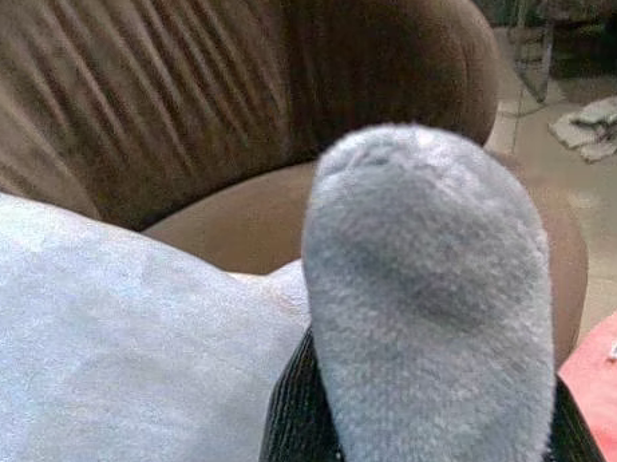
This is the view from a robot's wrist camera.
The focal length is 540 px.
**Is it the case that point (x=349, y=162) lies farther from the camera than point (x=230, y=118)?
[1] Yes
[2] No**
[2] No

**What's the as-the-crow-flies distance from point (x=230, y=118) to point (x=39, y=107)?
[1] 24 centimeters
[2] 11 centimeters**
[1] 24 centimeters

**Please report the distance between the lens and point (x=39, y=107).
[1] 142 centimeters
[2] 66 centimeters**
[2] 66 centimeters

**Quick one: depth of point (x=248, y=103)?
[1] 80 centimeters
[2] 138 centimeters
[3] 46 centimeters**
[1] 80 centimeters

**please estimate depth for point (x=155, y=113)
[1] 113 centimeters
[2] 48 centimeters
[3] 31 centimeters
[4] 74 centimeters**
[4] 74 centimeters

